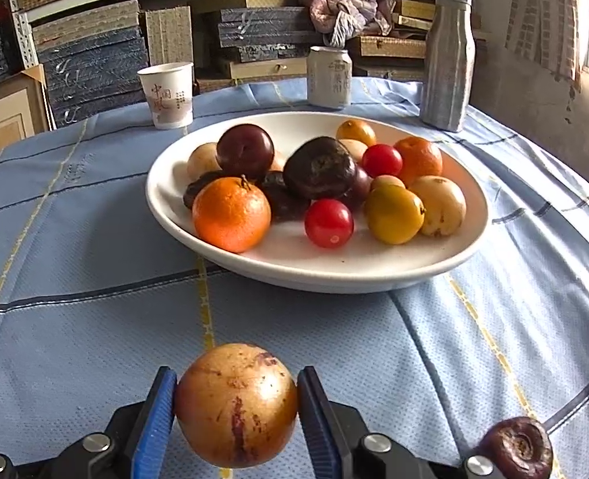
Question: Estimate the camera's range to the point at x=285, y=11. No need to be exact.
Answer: Roughly 117 cm.

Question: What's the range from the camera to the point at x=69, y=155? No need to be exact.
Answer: Roughly 38 cm.

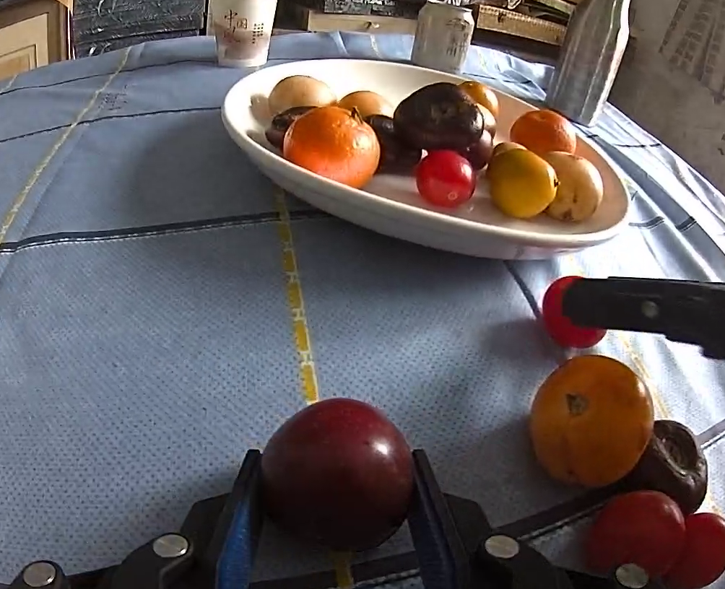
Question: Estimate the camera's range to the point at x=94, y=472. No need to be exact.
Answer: Roughly 11 cm.

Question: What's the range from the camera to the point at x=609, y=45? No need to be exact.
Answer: Roughly 40 cm.

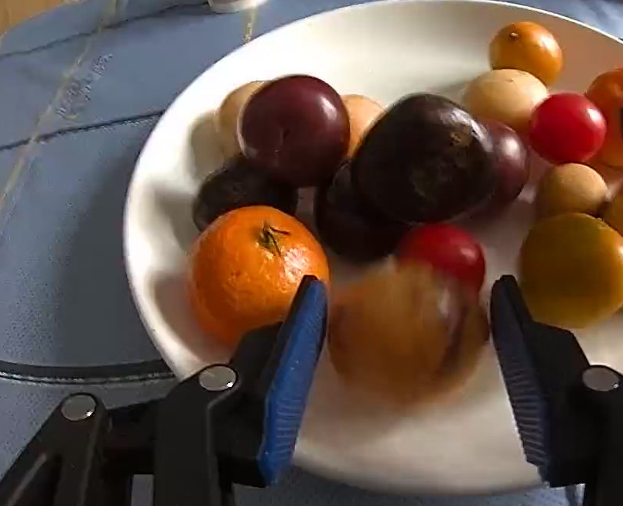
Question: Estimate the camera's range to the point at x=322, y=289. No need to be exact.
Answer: Roughly 12 cm.

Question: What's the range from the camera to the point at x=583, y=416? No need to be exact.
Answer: Roughly 7 cm.

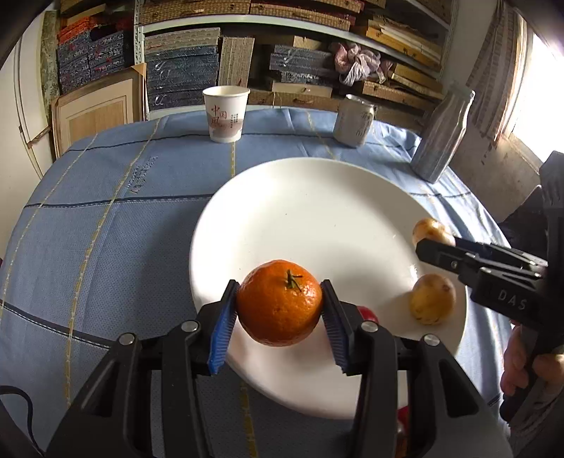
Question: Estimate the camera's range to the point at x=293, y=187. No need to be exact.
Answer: Roughly 23 cm.

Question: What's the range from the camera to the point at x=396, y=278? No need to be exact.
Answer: Roughly 19 cm.

